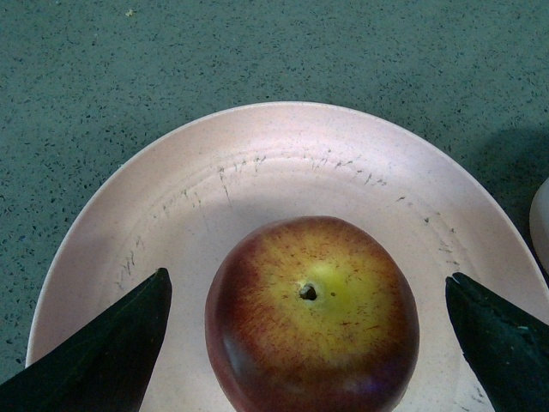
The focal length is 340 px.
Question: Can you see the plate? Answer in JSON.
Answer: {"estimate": true}

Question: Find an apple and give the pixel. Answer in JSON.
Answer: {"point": [313, 313]}

